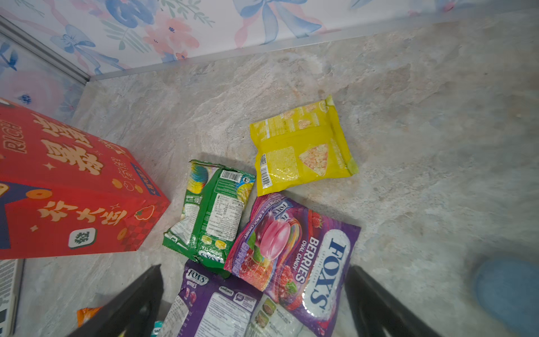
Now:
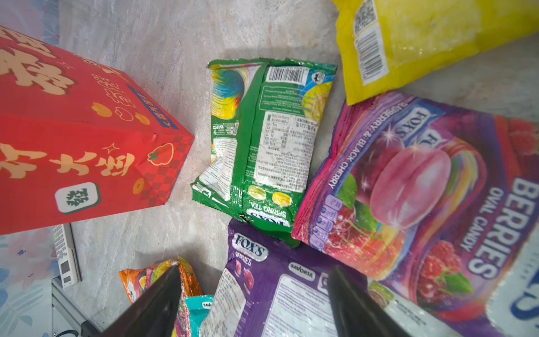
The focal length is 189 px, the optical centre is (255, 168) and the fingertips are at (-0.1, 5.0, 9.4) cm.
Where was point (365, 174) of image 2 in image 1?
[259, 231]
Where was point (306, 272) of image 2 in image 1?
[228, 291]
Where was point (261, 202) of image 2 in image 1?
[208, 245]
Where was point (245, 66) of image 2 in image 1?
[210, 166]
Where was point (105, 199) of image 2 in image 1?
[98, 241]
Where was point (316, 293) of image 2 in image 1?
[232, 303]
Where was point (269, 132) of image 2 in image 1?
[218, 204]
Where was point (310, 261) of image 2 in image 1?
[232, 286]
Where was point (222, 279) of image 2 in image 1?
[174, 303]
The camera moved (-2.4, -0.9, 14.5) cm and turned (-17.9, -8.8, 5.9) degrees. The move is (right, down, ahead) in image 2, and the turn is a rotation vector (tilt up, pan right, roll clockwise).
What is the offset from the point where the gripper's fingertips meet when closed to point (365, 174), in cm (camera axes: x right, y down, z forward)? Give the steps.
Match in image 1: (259, 231)
Lens distortion: small
With the camera's turn undone = (259, 231) rotated by (17.9, 8.8, -5.9) degrees = (291, 168)
Parallax in x = 291 - 365 = -74 px
Pixels from centre = 291 - 255 = 36 px
Depth = (focal length * move right - pixels from centre * move ahead) / parallax = (189 * (-2.4) - 36 * 14.5) / (-74) = (-453.6 - 522) / (-74) = -975.6 / (-74) = 13.2 cm
Right of the camera = (x - centre x) * depth / focal length = (365 - 255) * 13.2 / 189 = 7.7 cm
Down from the camera = (y - centre y) * depth / focal length = (174 - 168) * 13.2 / 189 = 0.4 cm
Offset = (right, down, depth) - fingertips = (7.7, 0.4, 13.2) - (-0.1, 5.0, 9.4) = (7.8, -4.6, 3.8) cm
Would the fingertips close on that exact spot? no
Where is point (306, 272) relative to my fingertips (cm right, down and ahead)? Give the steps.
Match in image 1: (228, 291)
Lens distortion: small, but non-square pixels can throw off triangulation
Depth: about 15.8 cm
Right of the camera: about 4.3 cm
Down from the camera: about 8.1 cm
Offset = (right, down, depth) - fingertips = (4.3, 8.1, 15.8) - (-0.1, 5.0, 9.4) = (4.4, 3.1, 6.4) cm
Would the fingertips close on that exact spot? no
